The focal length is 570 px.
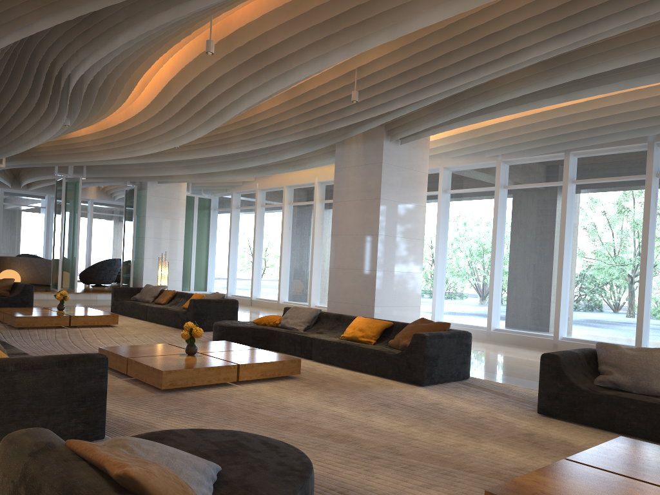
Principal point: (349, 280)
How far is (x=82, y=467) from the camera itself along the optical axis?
175cm

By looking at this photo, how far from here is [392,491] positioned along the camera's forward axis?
319 centimetres

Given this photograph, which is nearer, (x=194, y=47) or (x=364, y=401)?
(x=364, y=401)

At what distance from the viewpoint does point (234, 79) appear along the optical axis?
7.75 m

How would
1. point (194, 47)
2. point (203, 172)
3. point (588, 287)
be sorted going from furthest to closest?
point (203, 172) → point (588, 287) → point (194, 47)

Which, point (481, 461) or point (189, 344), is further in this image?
point (189, 344)

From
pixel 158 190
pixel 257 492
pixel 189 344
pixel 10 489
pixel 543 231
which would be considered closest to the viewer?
pixel 10 489

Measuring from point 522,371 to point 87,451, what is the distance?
21.9ft

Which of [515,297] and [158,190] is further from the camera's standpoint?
[158,190]

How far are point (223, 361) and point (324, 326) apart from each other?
2662mm

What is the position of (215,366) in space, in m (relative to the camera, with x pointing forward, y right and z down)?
(5.56, -1.31, 0.84)

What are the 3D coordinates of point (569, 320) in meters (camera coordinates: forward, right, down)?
(10.14, 3.90, 0.71)

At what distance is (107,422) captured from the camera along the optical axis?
4.22m

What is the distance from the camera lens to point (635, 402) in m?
4.55

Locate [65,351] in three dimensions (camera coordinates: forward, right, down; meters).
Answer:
(7.22, -3.59, 0.90)

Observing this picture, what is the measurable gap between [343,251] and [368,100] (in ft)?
10.2

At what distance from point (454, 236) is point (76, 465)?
35.4 ft

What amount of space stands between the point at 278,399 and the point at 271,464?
2.68 m

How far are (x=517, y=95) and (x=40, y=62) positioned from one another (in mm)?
7328

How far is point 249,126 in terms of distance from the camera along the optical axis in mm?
10806

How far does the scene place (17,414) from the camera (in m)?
3.41

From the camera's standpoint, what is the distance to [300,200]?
52.1ft

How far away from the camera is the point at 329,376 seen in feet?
21.4
